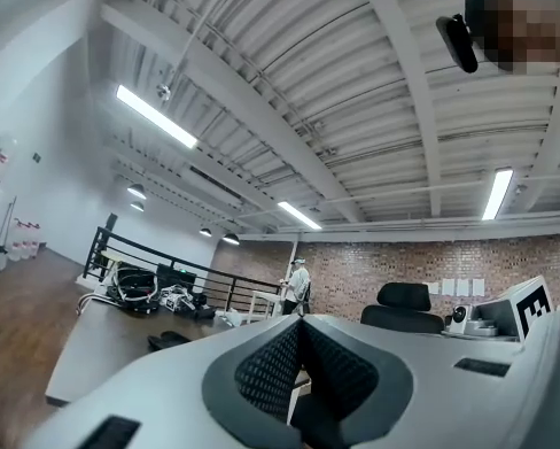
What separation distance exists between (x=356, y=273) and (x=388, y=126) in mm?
2990

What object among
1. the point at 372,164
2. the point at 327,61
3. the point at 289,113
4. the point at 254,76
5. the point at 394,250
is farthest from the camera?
the point at 394,250

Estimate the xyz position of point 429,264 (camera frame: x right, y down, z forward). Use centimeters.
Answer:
(277.7, 77.7, 250.3)

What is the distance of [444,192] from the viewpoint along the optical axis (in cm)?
206.3

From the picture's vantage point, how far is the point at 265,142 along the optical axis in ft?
8.34

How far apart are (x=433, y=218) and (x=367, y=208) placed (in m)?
1.35

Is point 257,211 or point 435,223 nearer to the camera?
point 435,223

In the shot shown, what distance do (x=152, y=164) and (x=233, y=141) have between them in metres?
2.97

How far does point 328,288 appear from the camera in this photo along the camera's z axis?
12.610ft

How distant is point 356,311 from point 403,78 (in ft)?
12.68

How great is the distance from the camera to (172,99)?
203.1 cm

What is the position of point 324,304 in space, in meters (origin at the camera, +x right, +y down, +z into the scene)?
(1.003, 1.895, 3.743)

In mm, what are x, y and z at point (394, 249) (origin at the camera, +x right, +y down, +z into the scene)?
(2368, 542, 3126)

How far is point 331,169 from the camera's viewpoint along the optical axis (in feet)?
8.82

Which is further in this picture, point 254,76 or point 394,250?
point 394,250

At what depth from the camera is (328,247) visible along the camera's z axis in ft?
14.16

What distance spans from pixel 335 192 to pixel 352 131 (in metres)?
1.15

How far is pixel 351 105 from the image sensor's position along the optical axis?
1553 millimetres

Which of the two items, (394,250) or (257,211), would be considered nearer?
(394,250)

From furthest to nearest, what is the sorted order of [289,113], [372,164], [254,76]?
[372,164] → [289,113] → [254,76]

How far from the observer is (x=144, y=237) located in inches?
209.47

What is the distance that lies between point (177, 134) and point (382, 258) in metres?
4.14

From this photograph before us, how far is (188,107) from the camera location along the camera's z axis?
2.15m
